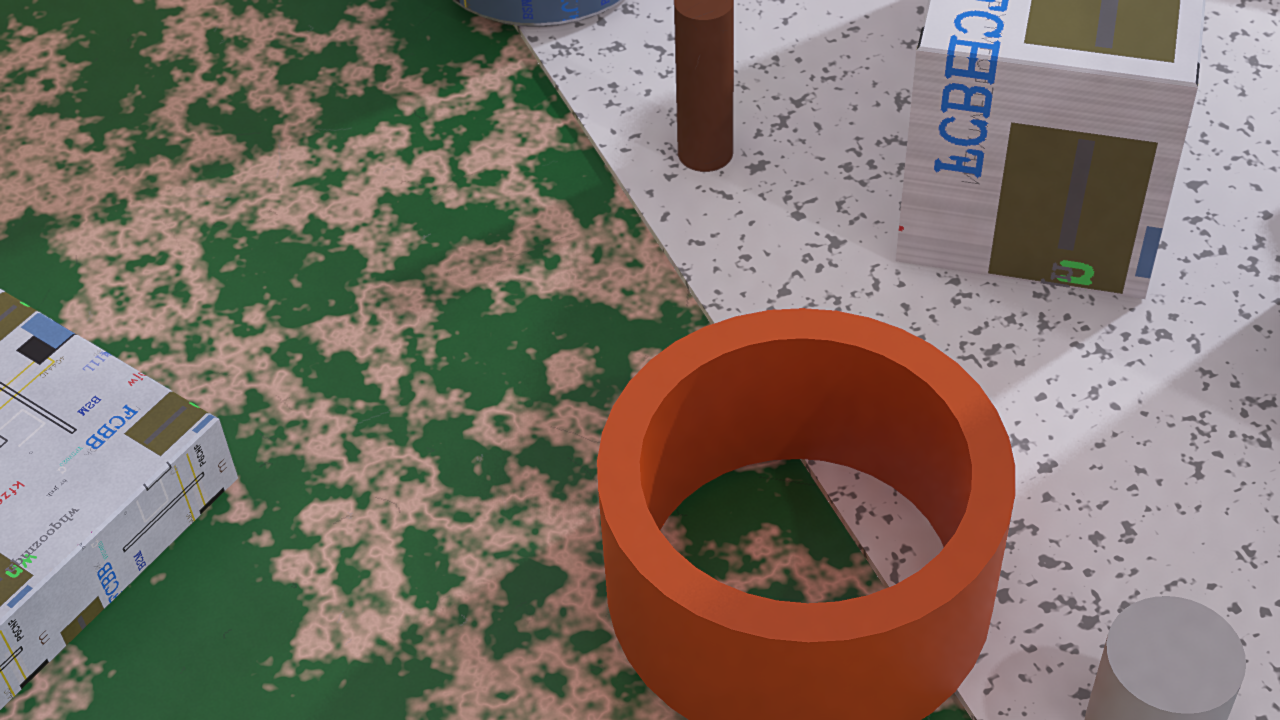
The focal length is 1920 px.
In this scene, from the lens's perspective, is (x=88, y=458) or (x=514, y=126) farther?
(x=514, y=126)

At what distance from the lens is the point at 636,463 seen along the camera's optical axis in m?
0.44

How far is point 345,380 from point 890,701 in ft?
0.59

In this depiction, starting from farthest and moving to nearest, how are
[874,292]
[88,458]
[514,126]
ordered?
[514,126]
[874,292]
[88,458]

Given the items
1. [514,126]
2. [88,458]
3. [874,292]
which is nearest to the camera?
[88,458]

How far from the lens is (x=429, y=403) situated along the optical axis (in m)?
0.52

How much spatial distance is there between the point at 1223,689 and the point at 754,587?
118mm

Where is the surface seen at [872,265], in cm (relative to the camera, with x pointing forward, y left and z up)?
(54.4, -6.6, 2.7)

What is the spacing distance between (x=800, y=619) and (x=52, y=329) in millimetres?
221

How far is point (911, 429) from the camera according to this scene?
471 mm

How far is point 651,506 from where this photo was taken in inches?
18.57

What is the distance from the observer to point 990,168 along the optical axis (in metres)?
0.51

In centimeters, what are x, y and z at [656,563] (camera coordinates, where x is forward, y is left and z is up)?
(42.3, -0.4, -4.5)

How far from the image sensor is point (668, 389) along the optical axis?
455 millimetres

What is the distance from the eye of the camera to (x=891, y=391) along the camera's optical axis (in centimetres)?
46.7

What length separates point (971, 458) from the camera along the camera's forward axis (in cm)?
43.9

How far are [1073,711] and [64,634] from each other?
0.24m

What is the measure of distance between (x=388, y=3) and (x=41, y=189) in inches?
5.08

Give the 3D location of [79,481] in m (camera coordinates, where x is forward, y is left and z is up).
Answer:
(0.474, 0.139, -0.030)

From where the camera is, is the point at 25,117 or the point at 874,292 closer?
the point at 874,292

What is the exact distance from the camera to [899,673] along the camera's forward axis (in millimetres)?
426
